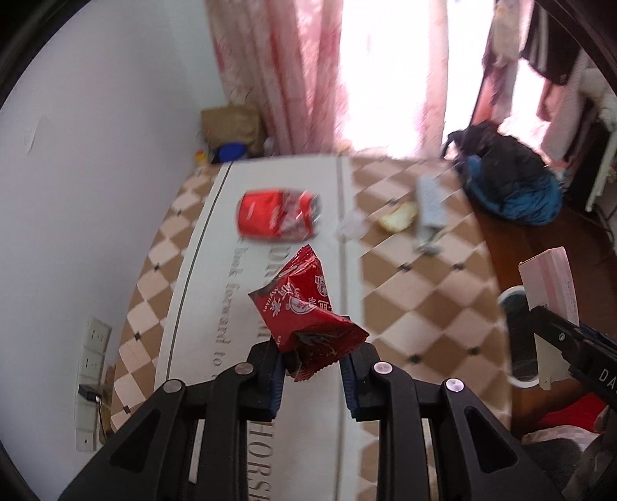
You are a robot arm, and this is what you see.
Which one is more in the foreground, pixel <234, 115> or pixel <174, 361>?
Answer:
Pixel <174, 361>
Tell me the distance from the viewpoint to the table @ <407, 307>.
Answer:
26.9 cm
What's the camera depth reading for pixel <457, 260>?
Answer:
29.5 cm
